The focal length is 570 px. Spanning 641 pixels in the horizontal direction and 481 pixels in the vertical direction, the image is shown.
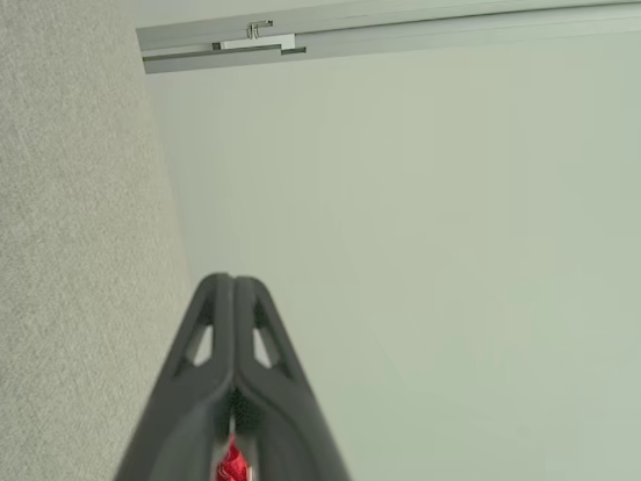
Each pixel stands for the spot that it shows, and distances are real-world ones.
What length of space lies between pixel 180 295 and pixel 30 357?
0.256 m

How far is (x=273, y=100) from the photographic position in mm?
790

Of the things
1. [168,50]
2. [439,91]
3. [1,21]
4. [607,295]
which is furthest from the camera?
[607,295]

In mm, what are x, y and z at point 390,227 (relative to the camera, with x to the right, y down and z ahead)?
(104, -22, 906)

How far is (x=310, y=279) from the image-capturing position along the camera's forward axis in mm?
942

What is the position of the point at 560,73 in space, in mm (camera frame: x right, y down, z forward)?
(308, -219, 812)

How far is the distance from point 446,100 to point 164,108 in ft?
1.271

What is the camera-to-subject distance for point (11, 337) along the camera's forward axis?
8.75 inches

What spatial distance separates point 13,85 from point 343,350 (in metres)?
0.854

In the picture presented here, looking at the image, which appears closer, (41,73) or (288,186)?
(41,73)

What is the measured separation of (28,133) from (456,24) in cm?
64.6

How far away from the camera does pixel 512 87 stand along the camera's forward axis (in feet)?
2.673

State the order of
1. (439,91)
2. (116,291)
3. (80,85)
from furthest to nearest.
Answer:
(439,91) > (116,291) > (80,85)

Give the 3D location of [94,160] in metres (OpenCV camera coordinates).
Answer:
(-0.130, -0.047, 0.310)

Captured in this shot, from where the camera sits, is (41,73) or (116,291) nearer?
(41,73)

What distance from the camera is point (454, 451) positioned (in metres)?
1.176

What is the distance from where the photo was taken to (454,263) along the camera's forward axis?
0.948m

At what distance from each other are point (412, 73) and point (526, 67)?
146 mm

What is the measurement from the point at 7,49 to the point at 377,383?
0.943 meters

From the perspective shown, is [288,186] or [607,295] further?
[607,295]

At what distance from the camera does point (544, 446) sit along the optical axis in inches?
46.53

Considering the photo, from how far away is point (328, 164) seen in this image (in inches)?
33.28

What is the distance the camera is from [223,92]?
77.9cm
